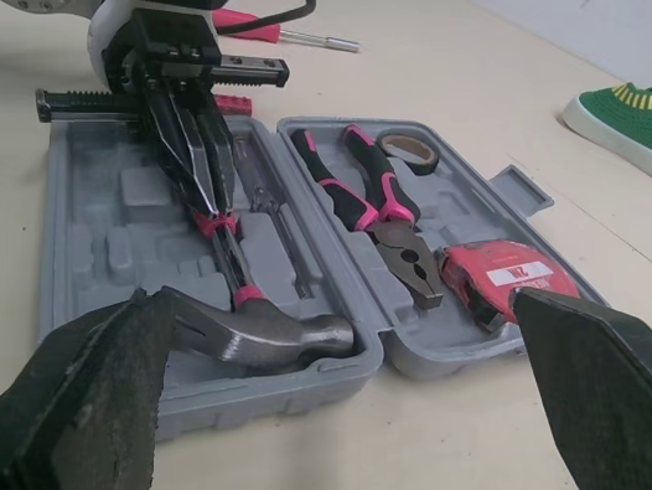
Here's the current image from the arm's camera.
the point at (220, 367) observed depth: 174mm.
depth at the hammer @ (262, 328): 174mm.
the point at (586, 436) distance from lens: 75mm.
